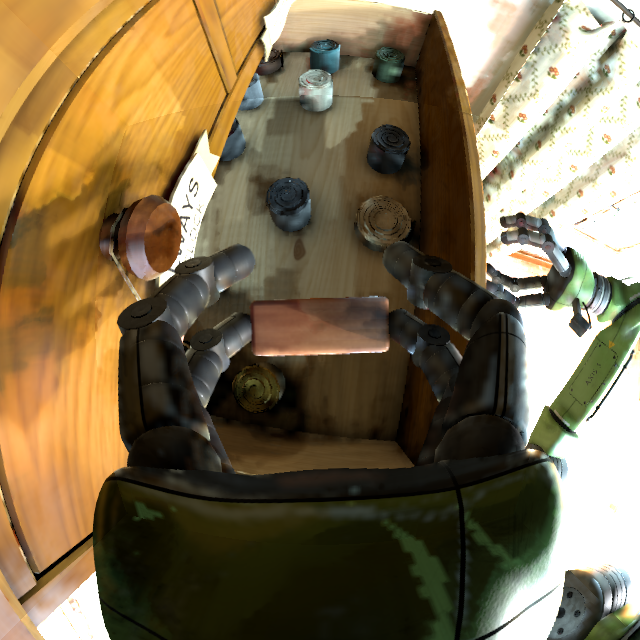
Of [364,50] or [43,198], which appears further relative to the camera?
[364,50]

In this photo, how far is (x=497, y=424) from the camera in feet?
0.14

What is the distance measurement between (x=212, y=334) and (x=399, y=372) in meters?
0.32

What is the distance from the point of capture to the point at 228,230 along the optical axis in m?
0.41

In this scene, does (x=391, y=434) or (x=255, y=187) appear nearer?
(x=391, y=434)

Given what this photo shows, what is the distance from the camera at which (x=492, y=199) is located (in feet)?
2.81

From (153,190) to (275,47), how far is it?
583 mm

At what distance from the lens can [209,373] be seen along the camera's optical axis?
11.1 centimetres

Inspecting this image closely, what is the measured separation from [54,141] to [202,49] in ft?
0.52

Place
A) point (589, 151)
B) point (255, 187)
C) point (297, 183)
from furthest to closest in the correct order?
point (589, 151) > point (255, 187) > point (297, 183)

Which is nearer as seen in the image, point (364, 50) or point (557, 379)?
point (364, 50)

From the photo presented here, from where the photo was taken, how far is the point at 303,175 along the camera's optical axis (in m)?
0.41

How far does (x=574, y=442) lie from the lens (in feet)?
0.97

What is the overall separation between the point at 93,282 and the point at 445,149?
39.6 centimetres

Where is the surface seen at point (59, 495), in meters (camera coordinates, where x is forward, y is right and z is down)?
(0.084, -0.136, 0.091)

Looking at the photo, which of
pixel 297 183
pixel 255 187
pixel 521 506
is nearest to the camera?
pixel 521 506

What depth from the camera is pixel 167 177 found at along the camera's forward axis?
167 mm

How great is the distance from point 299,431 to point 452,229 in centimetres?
32.8

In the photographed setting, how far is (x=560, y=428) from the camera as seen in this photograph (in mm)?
308

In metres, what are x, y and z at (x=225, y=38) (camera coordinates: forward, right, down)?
(0.163, -0.088, -0.262)

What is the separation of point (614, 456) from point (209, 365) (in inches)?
134.56

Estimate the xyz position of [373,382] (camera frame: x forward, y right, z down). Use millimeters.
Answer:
(389, 75, 87)

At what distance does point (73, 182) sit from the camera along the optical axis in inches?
3.42
